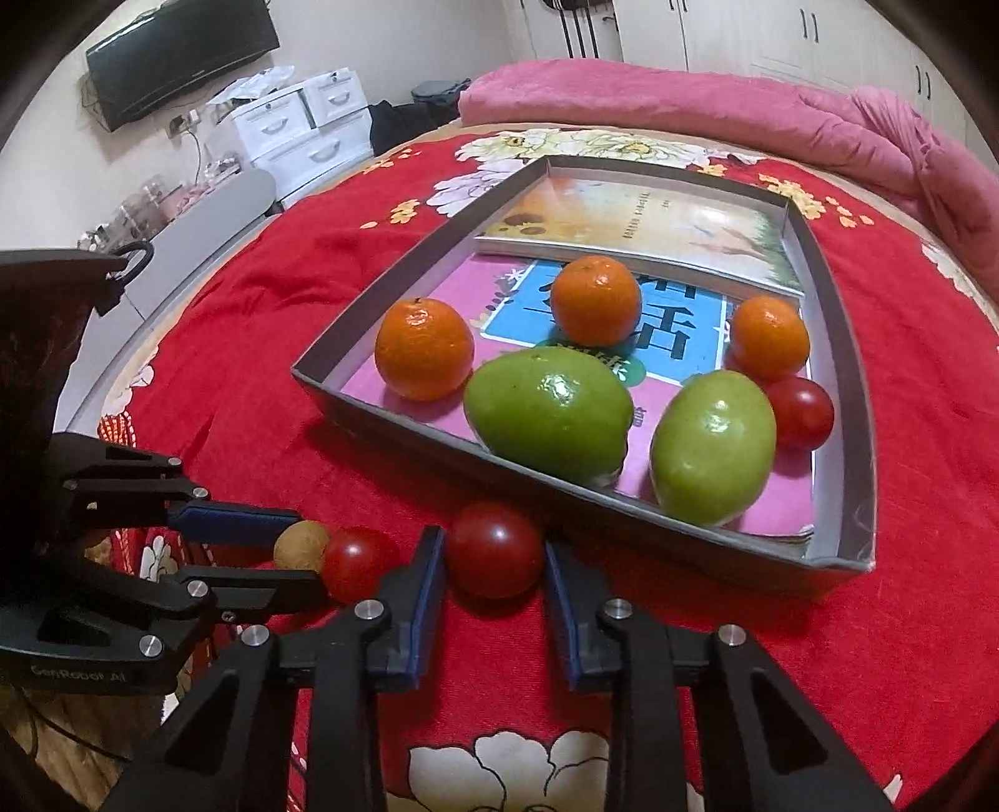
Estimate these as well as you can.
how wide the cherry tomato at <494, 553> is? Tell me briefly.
Maybe 1.2 inches.

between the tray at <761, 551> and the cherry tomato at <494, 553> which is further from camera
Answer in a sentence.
The cherry tomato is further away.

